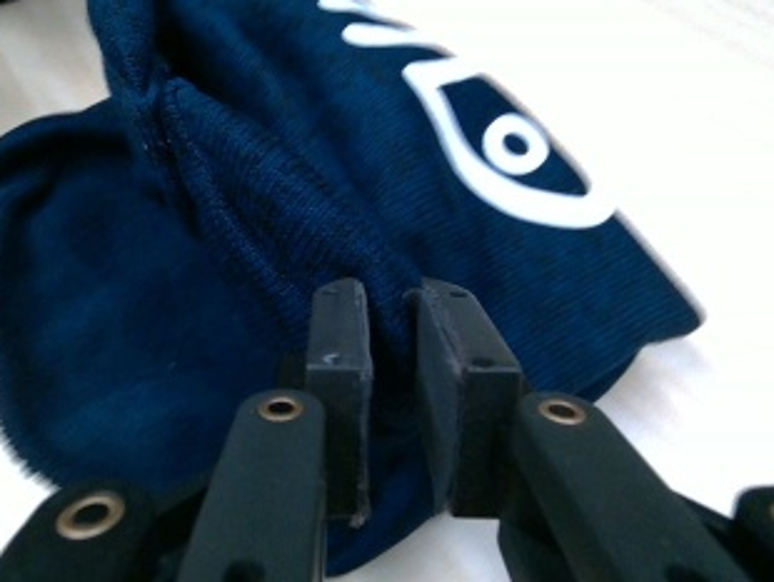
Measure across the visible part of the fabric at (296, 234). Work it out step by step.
Real span ~ 17.4 cm
Endpoints: (24, 459), (486, 78)
Span in the image = sqrt((486 - 24)**2 + (459 - 78)**2) = 599 px
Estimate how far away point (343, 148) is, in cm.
14.5
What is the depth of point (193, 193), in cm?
11.3
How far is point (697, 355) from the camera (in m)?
0.178
